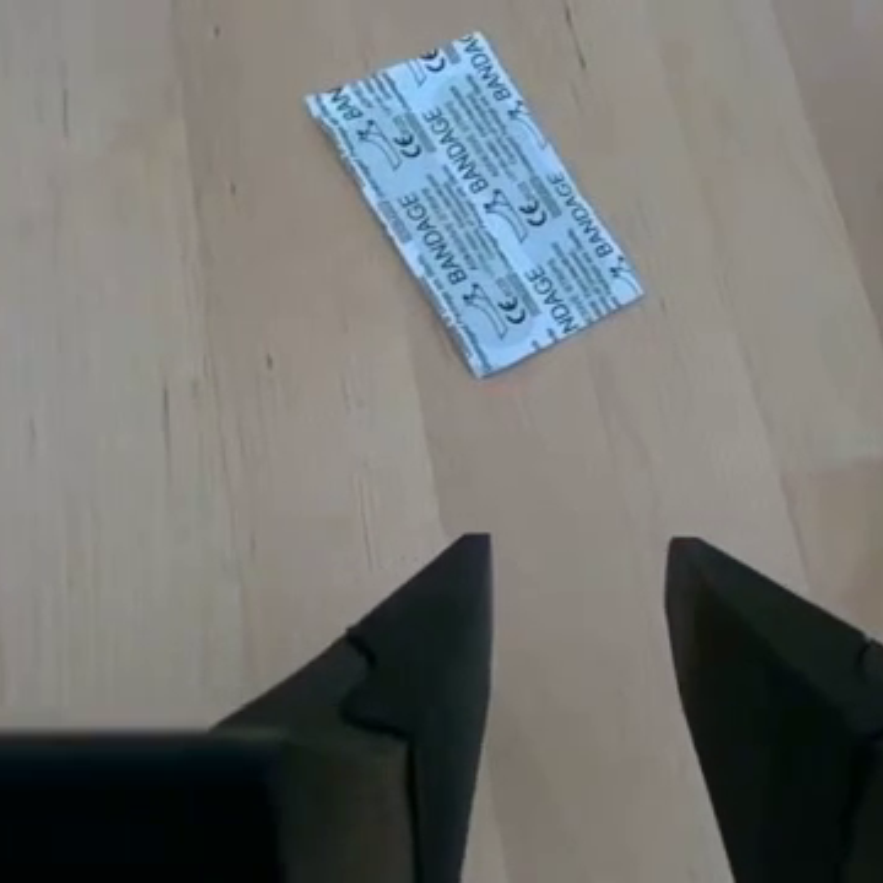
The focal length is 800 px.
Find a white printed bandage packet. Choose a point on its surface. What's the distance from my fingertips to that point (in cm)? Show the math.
Where the fingertips would meet: at (592, 573), depth ≈ 10.9 cm
White printed bandage packet: at (508, 248), depth ≈ 21.5 cm
Forward = object depth - fingertip depth = 21.5 - 10.9 = 10.6 cm
Right of the fingertips ≈ -1.2 cm
Down from the fingertips ≈ -6.9 cm
Distance = √(forward² + right² + down²) = √(10.6² + (-1.2)² + (-6.9)²) = 12.7 cm
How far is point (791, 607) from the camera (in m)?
0.083
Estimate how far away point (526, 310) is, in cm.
21.1
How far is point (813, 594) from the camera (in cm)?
20.8
